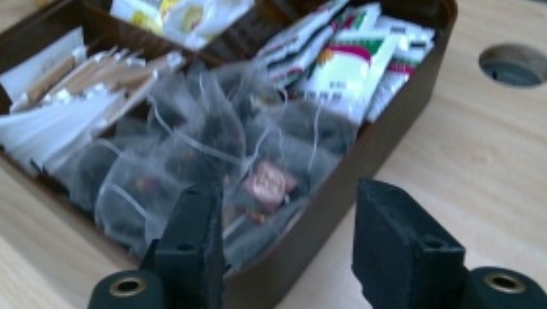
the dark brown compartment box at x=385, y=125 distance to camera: 234 mm
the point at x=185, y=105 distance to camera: 241 mm
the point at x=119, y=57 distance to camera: 304 mm
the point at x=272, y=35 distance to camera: 325 mm
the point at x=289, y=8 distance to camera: 334 mm
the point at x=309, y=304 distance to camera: 217 mm
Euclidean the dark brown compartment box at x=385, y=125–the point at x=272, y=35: 132 mm
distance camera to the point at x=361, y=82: 252 mm
